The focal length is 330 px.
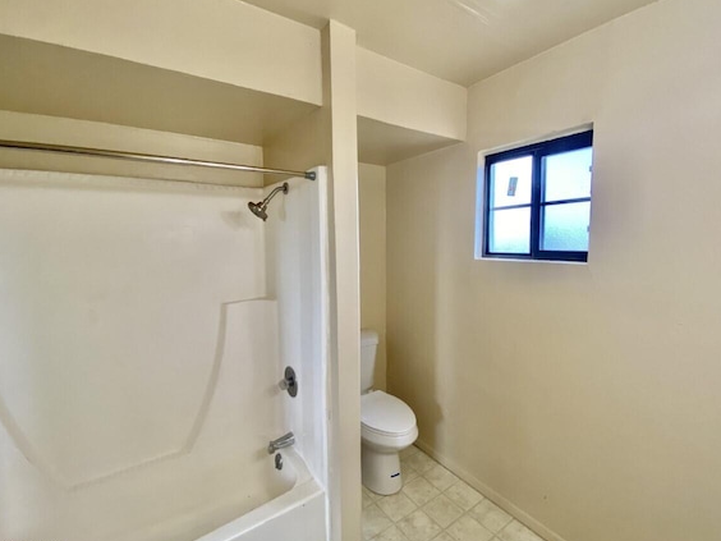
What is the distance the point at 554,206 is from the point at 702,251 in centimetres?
60

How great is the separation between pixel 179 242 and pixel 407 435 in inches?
62.7

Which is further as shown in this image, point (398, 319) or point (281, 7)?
point (398, 319)

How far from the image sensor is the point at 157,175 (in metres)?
1.73

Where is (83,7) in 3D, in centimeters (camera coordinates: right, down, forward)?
(-81, -77, 101)

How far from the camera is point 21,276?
142 centimetres

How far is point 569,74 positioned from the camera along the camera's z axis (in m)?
1.38

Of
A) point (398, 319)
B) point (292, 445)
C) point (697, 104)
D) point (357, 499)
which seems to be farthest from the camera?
point (398, 319)

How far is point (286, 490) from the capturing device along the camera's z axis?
1.67m

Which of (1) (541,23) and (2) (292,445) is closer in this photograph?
(1) (541,23)

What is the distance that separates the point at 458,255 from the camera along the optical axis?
1.92 meters

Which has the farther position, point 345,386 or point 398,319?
point 398,319

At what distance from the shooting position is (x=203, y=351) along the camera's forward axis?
5.94 feet

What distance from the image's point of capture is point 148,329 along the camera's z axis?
1.68 metres

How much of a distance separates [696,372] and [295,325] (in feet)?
5.39

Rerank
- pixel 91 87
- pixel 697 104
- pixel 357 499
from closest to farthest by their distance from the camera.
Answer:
1. pixel 697 104
2. pixel 91 87
3. pixel 357 499

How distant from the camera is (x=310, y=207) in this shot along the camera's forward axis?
1.48 metres

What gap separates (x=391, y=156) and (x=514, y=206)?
2.84 ft

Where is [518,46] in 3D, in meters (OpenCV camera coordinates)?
(0.71, -0.99, 1.43)

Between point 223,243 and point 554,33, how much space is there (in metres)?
1.85

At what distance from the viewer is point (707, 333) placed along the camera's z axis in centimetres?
107

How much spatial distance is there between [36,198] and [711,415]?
2.70 metres

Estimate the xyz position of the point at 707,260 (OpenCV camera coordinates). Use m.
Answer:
(1.18, -0.03, 1.06)
